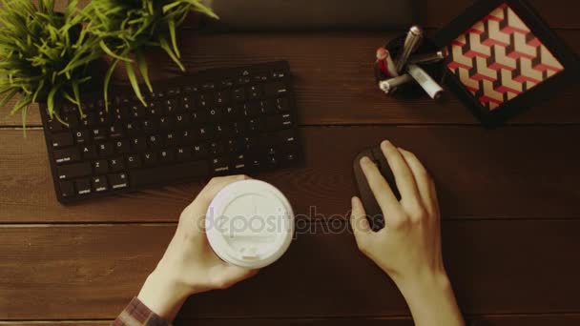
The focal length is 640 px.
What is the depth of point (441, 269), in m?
0.738
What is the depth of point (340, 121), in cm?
76.6
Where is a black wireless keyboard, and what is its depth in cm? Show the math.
Location: (176, 132)
Endpoints: (50, 158), (294, 107)
Size in pixels = √((294 - 50)² + (158 - 107)²) = 249 px
Actual size ≈ 28.8 cm
Distance from the camera = focal length × actual size / size in pixels = 640 × 28.8 / 249 = 74.0 cm
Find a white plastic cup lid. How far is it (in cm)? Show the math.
Location: (250, 224)
Endpoints: (205, 229), (293, 218)
Size in pixels = √((293 - 205)² + (229 - 218)²) = 89 px
Actual size ≈ 9.0 cm
Distance from the camera = focal length × actual size / size in pixels = 640 × 9.0 / 89 = 64.7 cm
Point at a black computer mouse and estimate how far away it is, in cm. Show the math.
Location: (365, 188)
Endpoints: (373, 148), (375, 230)
Size in pixels = √((375 - 373)² + (230 - 148)²) = 82 px
Actual size ≈ 9.5 cm
Distance from the camera = focal length × actual size / size in pixels = 640 × 9.5 / 82 = 74.1 cm
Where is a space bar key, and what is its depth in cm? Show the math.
Location: (168, 173)
Endpoints: (130, 179), (208, 168)
Size in pixels = √((208 - 130)² + (179 - 168)²) = 79 px
Actual size ≈ 9.1 cm
Distance from the camera = focal length × actual size / size in pixels = 640 × 9.1 / 79 = 73.7 cm
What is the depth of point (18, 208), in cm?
74.8
